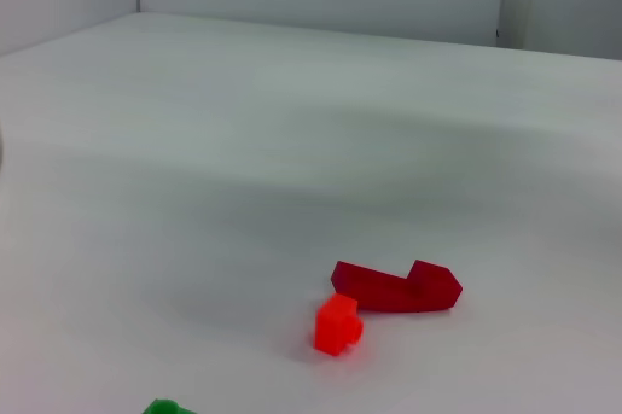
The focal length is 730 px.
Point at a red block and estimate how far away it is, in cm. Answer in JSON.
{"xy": [338, 324], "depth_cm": 25.9}
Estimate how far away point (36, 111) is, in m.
0.508
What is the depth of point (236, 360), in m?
0.260
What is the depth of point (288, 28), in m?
0.776
